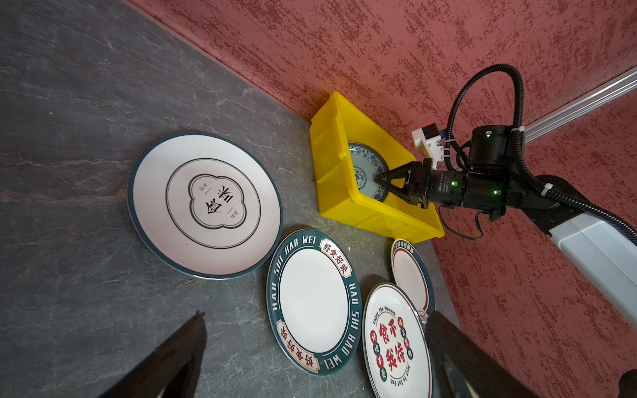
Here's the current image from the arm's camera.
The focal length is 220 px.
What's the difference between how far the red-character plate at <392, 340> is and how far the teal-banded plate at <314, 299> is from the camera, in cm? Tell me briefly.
7.7 cm farther.
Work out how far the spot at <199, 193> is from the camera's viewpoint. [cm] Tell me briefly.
27.8 cm.
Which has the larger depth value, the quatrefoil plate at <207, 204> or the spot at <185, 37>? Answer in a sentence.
The spot at <185, 37> lies farther out.
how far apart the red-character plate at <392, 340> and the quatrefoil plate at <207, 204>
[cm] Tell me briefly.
38.3 cm or so.
